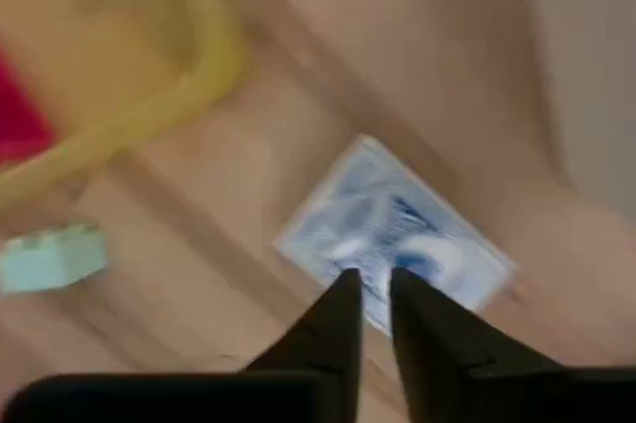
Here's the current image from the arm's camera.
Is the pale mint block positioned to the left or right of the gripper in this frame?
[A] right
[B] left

[B]

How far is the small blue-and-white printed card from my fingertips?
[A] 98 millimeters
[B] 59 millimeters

[A]

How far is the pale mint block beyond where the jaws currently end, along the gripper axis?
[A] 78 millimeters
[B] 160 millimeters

[A]

